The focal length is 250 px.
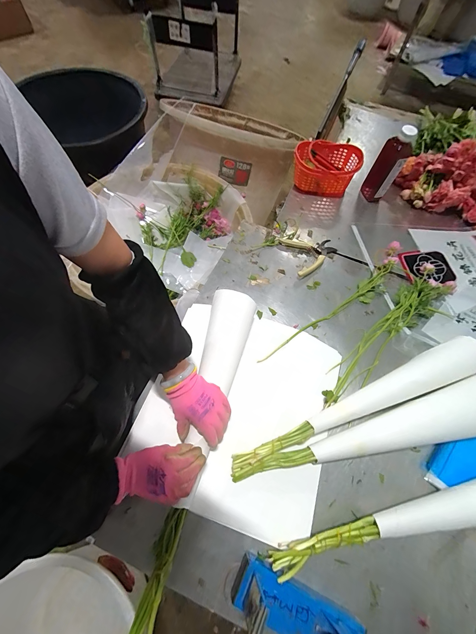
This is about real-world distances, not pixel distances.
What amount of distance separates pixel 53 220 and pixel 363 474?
63.8 centimetres

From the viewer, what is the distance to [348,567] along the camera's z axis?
0.445 m

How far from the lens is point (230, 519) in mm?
458

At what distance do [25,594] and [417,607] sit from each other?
1.092 meters

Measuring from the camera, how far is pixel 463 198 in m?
0.752

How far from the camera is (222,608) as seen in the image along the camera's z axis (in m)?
0.412

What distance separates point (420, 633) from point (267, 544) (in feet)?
0.910

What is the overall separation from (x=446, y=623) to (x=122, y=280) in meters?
0.759

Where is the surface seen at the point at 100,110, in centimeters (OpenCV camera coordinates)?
(-82.8, -125.0, 153.9)

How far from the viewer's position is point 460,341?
0.544 metres

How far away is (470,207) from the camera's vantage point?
2.483 feet

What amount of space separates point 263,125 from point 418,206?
1.256 m

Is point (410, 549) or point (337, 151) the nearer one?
point (410, 549)

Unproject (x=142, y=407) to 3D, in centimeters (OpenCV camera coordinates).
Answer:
(-19.6, 18.6, 52.3)

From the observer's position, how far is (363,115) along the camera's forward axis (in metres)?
0.997

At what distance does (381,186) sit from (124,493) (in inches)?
38.14

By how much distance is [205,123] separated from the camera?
104.9 cm

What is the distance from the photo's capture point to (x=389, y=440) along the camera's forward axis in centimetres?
49.0

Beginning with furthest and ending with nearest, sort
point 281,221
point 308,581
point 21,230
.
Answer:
point 281,221 → point 308,581 → point 21,230

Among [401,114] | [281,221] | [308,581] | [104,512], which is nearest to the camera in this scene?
[104,512]

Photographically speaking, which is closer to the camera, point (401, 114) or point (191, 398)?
point (191, 398)

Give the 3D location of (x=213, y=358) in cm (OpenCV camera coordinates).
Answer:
(-5.7, 9.6, 59.2)

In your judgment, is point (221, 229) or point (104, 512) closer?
point (104, 512)
